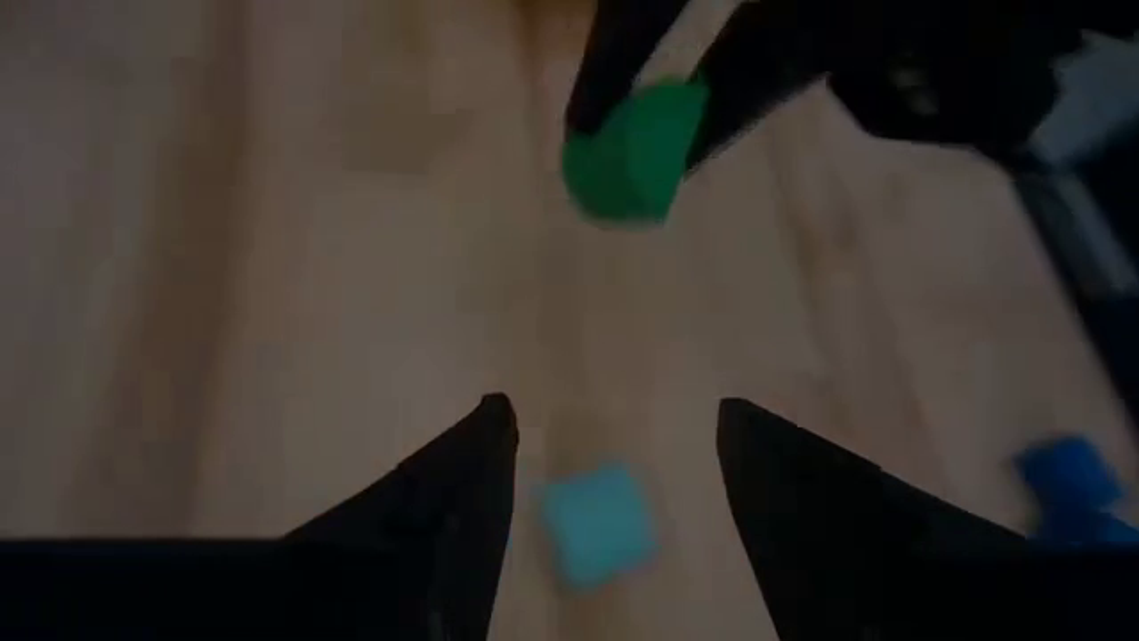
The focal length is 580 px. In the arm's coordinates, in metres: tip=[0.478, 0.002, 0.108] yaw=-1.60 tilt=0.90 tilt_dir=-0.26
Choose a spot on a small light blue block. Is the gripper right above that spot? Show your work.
Small light blue block: at (595, 508)
Where the gripper would land: (523, 526)
Gap right in the picture ~ 0.020 m
Gap up in the picture ~ 0.004 m
Picture right, in the arm's axes = (cos(yaw), sin(yaw)) = (cos(-1.60), sin(-1.60)) = (-0.029, -1.000)
Picture up, in the arm's axes = (-sin(yaw), cos(yaw)) = (1.000, -0.029)
Move = gap right * picture right + gap up * picture up = 0.020 * (-0.029, -1.000) + 0.004 * (1.000, -0.029) = (0.003, -0.020) m
New position = tip + move = (0.478, 0.002) + (0.003, -0.020) = (0.481, -0.018) m
Distance to move = sqrt(0.003**2 + (-0.020)**2) = 0.02022 m
Lined up (within 0.02 m)? 0.02022 >= 0.02, so no
